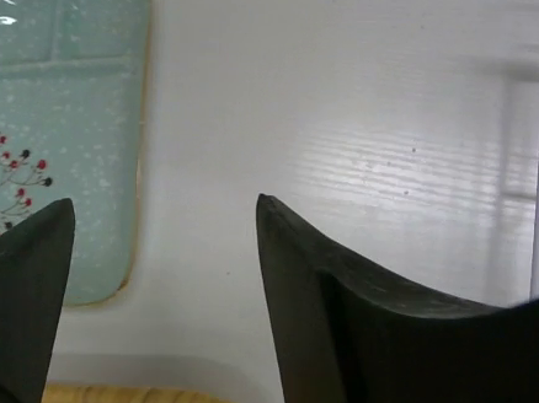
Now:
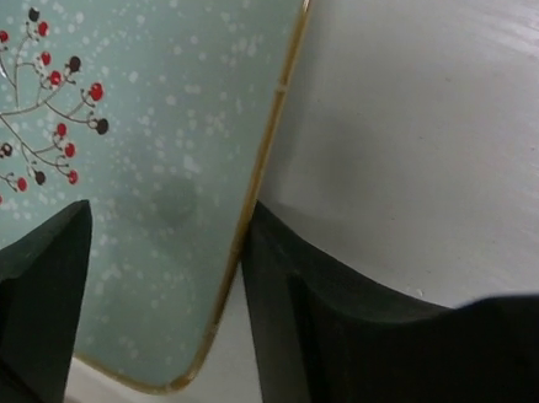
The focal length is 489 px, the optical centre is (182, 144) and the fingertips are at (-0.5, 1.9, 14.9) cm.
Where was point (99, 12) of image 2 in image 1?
[38, 123]
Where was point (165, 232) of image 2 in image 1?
[96, 224]
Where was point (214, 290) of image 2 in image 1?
[129, 228]
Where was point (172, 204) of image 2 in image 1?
[98, 207]
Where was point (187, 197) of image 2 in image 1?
[105, 200]
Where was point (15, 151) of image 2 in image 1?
out of view
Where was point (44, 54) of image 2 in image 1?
[5, 153]
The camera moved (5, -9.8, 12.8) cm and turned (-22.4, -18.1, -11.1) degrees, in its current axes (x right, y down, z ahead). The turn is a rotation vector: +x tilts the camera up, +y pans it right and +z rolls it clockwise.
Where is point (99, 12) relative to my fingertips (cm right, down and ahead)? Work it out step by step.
Same point in image 1: (38, 123)
Lens distortion: small
With the camera's turn undone = (38, 123) rotated by (22.4, 18.1, 11.1) degrees = (218, -93)
Parallax in x = 218 − 99 = 119 px
Pixels from centre = 218 − 182 = 36 px
Depth = (focal length × move right − pixels from centre × move ahead) ÷ parallax = (489 × 5 − 36 × 12.8) ÷ 119 = (2445 − 460.8) ÷ 119 = 1984.2 ÷ 119 = 16.7 cm
Right of the camera = (x − centre x) × depth ÷ focal length = (99 − 182) × 16.7 ÷ 489 = -2.8 cm
Down from the camera = (y − centre y) × depth ÷ focal length = (12 − 144) × 16.7 ÷ 489 = -4.5 cm
From the fingertips = (right, down, depth) − fingertips = (-2.8, -4.5, 16.7) − (-0.5, 1.9, 14.9) = (-2.3, -6.4, 1.8) cm
Between the fingers? no
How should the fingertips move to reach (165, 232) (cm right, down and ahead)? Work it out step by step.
Same point in image 1: (96, 224)
Lens distortion: small
With the camera's turn undone = (96, 224) rotated by (22.4, 18.1, 11.1) degrees = (258, 27)
Parallax in y = 27 − 232 = -205 px
Pixels from centre = 27 − 144 = -117 px
Depth = (focal length × move down − pixels from centre × move ahead) ÷ parallax = (489 × (-9.8) − (-117) × 12.8) ÷ (-205) = (-4792.2 − (-1497.6)) ÷ (-205) = -3294.6 ÷ (-205) = 16.1 cm
Right of the camera = (x − centre x) × depth ÷ focal length = (165 − 182) × 16.1 ÷ 489 = -0.6 cm
Down from the camera = (y − centre y) × depth ÷ focal length = (232 − 144) × 16.1 ÷ 489 = 2.9 cm
From the fingertips = (right, down, depth) − fingertips = (-0.6, 2.9, 16.1) − (-0.5, 1.9, 14.9) = (-0.1, 1.0, 1.2) cm
Between the fingers? maybe
